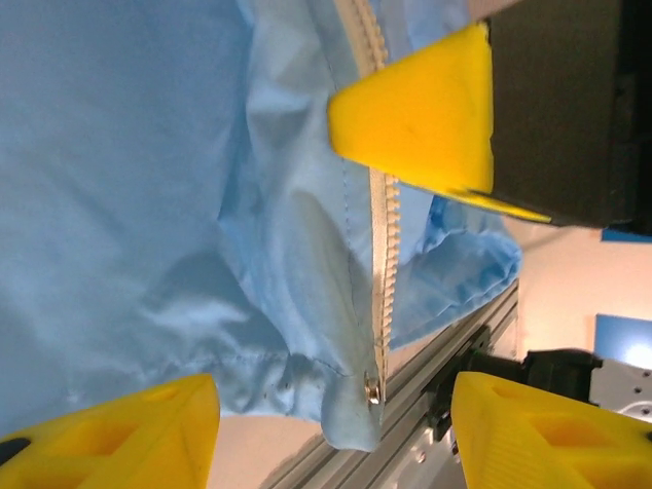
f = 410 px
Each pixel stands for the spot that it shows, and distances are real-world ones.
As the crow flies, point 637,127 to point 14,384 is 18.6 cm.
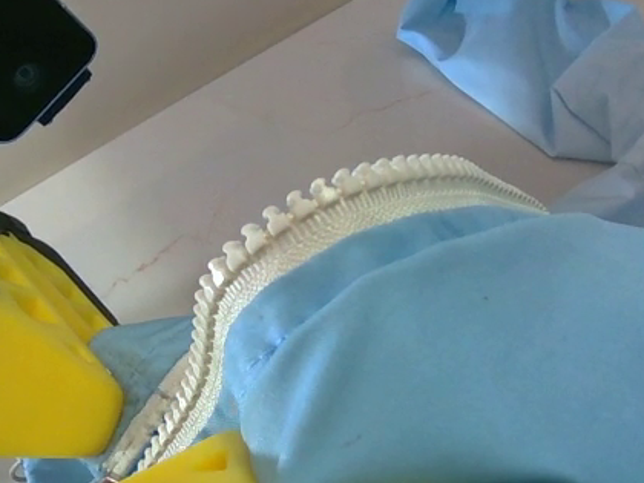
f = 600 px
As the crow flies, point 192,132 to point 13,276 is 46.1 cm.
